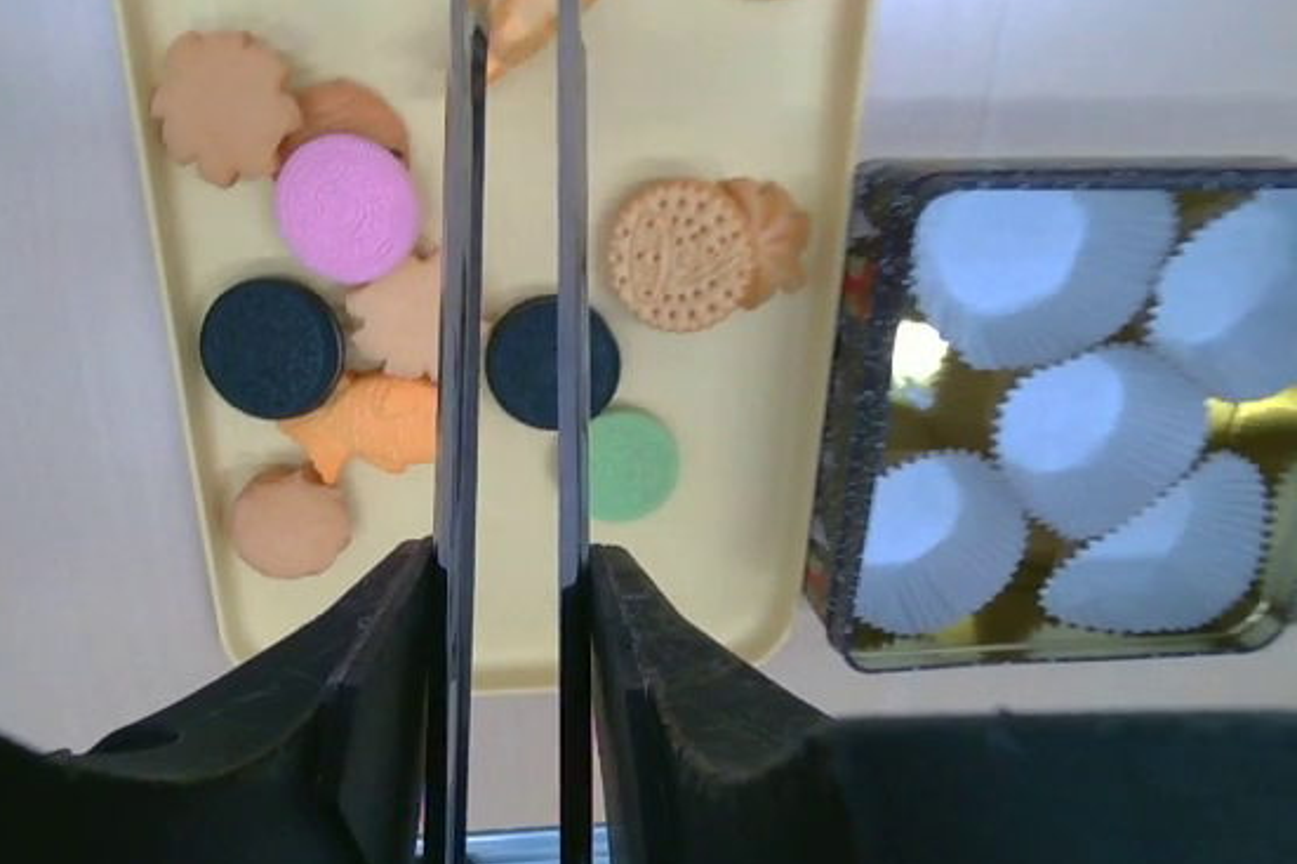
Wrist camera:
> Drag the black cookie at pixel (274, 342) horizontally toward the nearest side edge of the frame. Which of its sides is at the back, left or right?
right
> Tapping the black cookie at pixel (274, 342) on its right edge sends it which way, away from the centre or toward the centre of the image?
away from the centre
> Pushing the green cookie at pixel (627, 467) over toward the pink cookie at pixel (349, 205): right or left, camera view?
left
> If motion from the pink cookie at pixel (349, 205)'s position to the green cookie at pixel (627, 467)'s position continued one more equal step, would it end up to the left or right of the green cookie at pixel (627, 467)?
right
